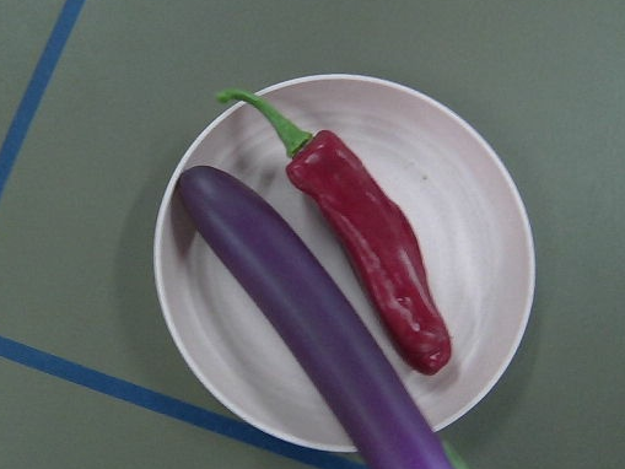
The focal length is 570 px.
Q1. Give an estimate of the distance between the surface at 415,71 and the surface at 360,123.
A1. My estimate is 5.1 cm.

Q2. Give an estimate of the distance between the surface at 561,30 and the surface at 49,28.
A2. My estimate is 30.1 cm.

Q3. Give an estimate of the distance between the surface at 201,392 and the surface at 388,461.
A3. My estimate is 10.8 cm.

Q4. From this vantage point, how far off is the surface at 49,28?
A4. The depth is 32.4 cm.

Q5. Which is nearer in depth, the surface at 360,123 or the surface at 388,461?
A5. That would be the surface at 388,461.

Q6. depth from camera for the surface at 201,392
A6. Looks like 30.5 cm.

